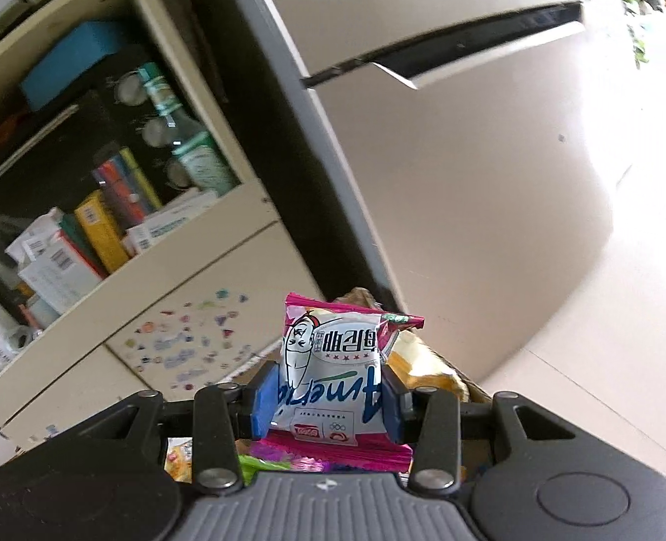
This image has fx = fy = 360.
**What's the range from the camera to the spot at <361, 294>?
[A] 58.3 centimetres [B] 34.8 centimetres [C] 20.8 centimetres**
[B]

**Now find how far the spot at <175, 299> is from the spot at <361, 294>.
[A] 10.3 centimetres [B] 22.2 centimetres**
[B]

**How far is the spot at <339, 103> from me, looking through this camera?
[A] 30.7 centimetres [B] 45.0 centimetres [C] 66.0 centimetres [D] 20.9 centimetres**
[A]

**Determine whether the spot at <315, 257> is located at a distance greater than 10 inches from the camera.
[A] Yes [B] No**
[A]

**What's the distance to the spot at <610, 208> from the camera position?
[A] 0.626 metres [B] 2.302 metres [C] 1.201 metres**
[A]

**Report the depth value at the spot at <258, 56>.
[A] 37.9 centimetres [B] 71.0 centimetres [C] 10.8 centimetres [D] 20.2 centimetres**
[A]

